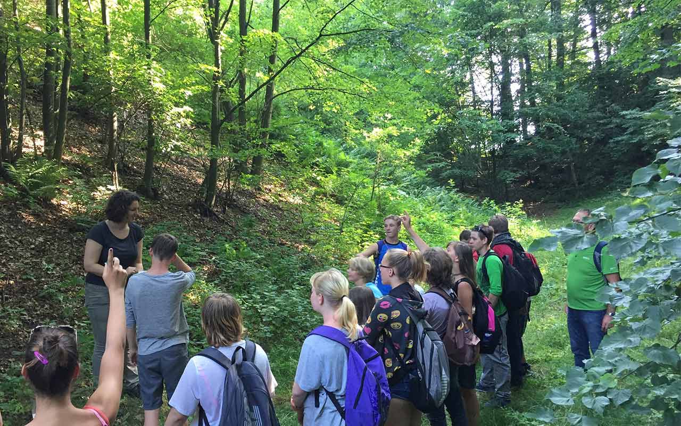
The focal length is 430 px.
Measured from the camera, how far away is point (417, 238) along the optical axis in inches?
203

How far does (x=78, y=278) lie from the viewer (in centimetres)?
632

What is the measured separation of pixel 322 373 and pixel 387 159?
9489mm

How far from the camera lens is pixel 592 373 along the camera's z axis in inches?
66.3

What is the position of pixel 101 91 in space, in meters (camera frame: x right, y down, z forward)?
(-4.43, -2.26, 8.02)

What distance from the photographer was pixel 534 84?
2277 centimetres

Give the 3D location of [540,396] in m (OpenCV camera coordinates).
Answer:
(2.13, 1.96, 4.60)

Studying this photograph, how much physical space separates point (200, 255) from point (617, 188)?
2066 cm

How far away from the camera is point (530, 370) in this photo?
531cm

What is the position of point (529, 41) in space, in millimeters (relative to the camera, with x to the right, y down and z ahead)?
(9378, -8505, 21484)

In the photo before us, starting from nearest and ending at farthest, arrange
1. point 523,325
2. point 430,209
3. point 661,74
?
point 523,325 → point 430,209 → point 661,74

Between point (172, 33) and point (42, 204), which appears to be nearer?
point (42, 204)

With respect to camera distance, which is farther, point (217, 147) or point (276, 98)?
point (276, 98)

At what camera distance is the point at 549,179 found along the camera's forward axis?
78.6 feet

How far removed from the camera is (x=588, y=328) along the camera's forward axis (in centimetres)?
436

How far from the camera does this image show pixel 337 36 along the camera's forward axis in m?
9.37

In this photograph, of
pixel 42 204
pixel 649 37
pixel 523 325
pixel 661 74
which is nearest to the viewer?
pixel 523 325

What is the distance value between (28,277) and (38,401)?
5.66m

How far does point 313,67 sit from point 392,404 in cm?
823

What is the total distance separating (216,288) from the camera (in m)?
6.92

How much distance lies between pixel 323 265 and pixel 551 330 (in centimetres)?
430

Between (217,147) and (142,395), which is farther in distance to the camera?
(217,147)

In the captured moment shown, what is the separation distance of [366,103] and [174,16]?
189 inches
